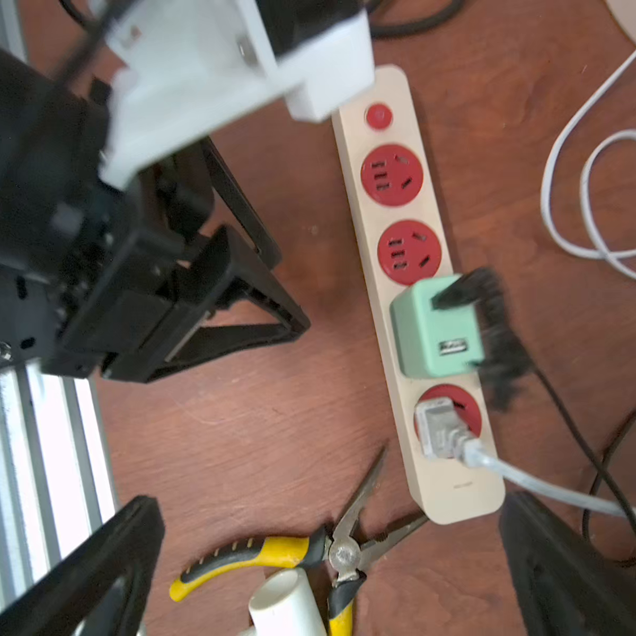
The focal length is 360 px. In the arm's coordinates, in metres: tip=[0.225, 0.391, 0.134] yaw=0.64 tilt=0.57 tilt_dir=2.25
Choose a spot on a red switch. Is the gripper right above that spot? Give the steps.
Red switch: at (376, 115)
Where the gripper would land: (340, 425)
Offset right in the picture ≈ 0.019 m
Offset up in the picture ≈ 0.170 m
Picture right, in the arm's axes = (cos(yaw), sin(yaw)) = (cos(0.64), sin(0.64)) = (0.802, 0.597)
Picture up, in the arm's axes = (-sin(yaw), cos(yaw)) = (-0.597, 0.802)
Move = offset right × picture right + offset up × picture up = 0.019 × (0.802, 0.597) + 0.170 × (-0.597, 0.802) = (-0.086, 0.148) m
New position = tip + move = (0.225, 0.391) + (-0.086, 0.148) = (0.139, 0.539) m
Distance to move = √((-0.086)² + 0.148²) = 0.171 m
Lined up (within 0.02 m)? 0.171 ≥ 0.02, so no
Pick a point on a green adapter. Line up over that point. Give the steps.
Green adapter: at (440, 350)
Where the gripper would land: (340, 425)
Offset right in the picture ≈ 0.045 m
Offset up in the picture ≈ 0.042 m
Picture right, in the arm's axes = (cos(yaw), sin(yaw)) = (cos(0.64), sin(0.64)) = (0.802, 0.597)
Picture up, in the arm's axes = (-sin(yaw), cos(yaw)) = (-0.597, 0.802)
Move = offset right × picture right + offset up × picture up = 0.045 × (0.802, 0.597) + 0.042 × (-0.597, 0.802) = (0.011, 0.061) m
New position = tip + move = (0.225, 0.391) + (0.011, 0.061) = (0.236, 0.452) m
Distance to move = √(0.011² + 0.061²) = 0.062 m
Lined up already (within 0.02 m)? 0.062 ≥ 0.02, so no
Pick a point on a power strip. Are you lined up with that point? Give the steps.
Power strip: at (390, 193)
Where the gripper would land: (340, 425)
Offset right in the picture ≈ 0.027 m
Offset up in the picture ≈ 0.125 m
Picture right, in the arm's axes = (cos(yaw), sin(yaw)) = (cos(0.64), sin(0.64)) = (0.802, 0.597)
Picture up, in the arm's axes = (-sin(yaw), cos(yaw)) = (-0.597, 0.802)
Move = offset right × picture right + offset up × picture up = 0.027 × (0.802, 0.597) + 0.125 × (-0.597, 0.802) = (-0.053, 0.116) m
New position = tip + move = (0.225, 0.391) + (-0.053, 0.116) = (0.172, 0.507) m
Distance to move = √((-0.053)² + 0.116²) = 0.128 m
Lined up (within 0.02 m)? 0.128 ≥ 0.02, so no
